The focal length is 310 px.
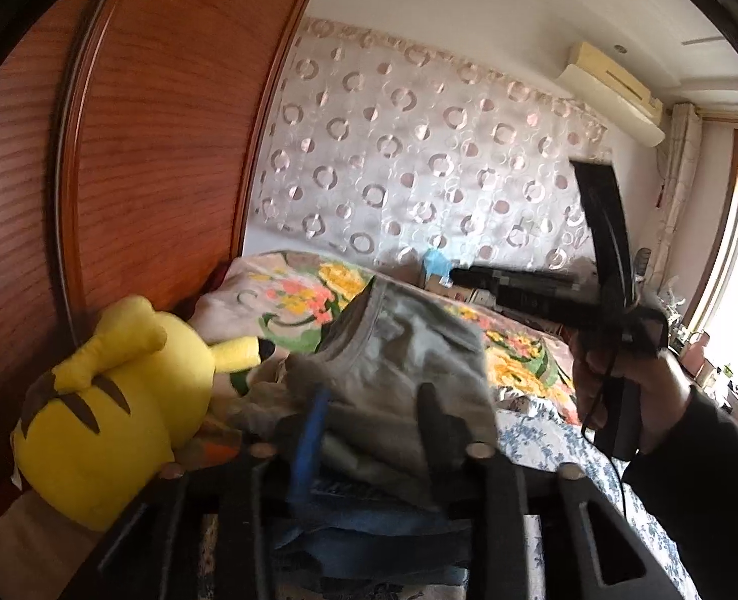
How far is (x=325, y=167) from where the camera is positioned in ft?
5.656

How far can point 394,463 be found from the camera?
5.25 inches

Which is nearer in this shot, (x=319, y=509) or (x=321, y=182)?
(x=319, y=509)

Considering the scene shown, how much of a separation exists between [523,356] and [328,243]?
51.61 inches

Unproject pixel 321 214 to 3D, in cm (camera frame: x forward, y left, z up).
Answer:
(184.1, 28.6, 51.9)

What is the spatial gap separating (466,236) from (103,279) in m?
1.799

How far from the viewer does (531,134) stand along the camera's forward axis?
1488mm

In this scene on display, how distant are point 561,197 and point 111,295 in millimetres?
2135

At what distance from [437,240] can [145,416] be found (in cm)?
178.1

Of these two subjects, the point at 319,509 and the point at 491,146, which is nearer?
the point at 319,509

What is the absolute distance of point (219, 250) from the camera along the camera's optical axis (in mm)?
872

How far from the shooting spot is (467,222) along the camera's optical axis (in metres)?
1.776

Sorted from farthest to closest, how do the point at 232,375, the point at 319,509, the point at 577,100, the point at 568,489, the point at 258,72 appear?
the point at 577,100 > the point at 258,72 > the point at 232,375 > the point at 319,509 > the point at 568,489

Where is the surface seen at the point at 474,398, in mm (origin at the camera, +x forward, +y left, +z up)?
(189, -69, -64)

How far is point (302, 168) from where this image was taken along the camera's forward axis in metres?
1.741

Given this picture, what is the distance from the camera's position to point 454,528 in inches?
4.90

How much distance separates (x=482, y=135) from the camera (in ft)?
5.063

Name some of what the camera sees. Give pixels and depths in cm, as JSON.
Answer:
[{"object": "blue-flowered sheet", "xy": [540, 441], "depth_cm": 30.4}, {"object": "grey pants", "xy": [405, 360], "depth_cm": 20.9}, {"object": "yellow plush toy", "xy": [111, 406], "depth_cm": 23.7}]
